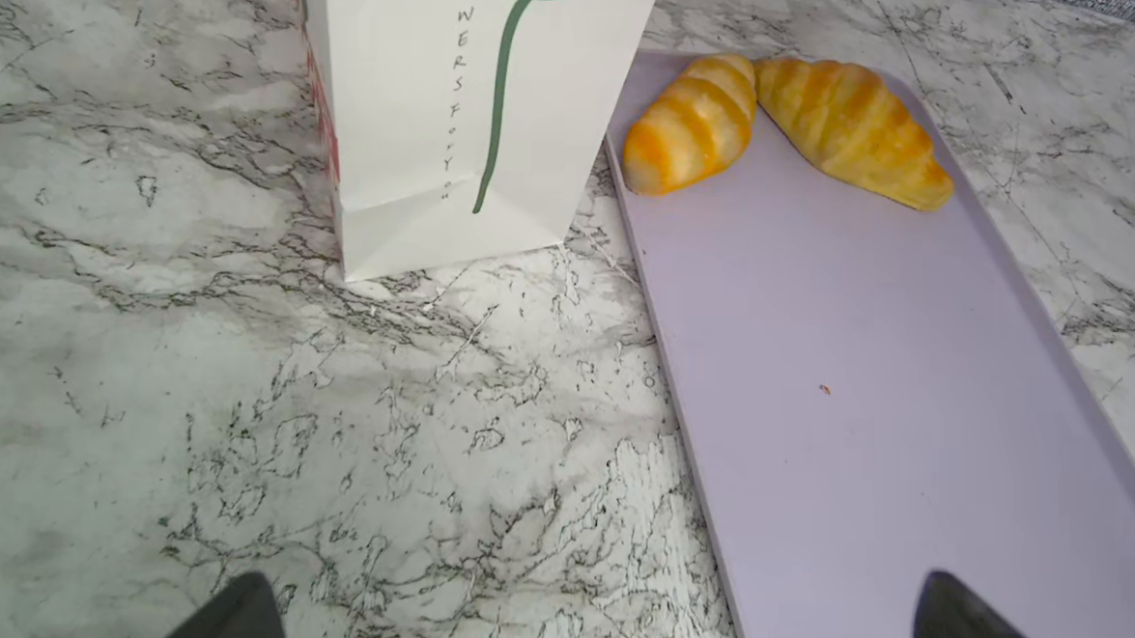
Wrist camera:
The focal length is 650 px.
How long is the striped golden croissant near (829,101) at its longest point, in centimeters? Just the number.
12.3

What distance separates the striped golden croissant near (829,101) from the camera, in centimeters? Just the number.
40.9

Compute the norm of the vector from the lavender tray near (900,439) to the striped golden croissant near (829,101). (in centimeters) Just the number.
19.2

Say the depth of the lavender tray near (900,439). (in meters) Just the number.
0.338

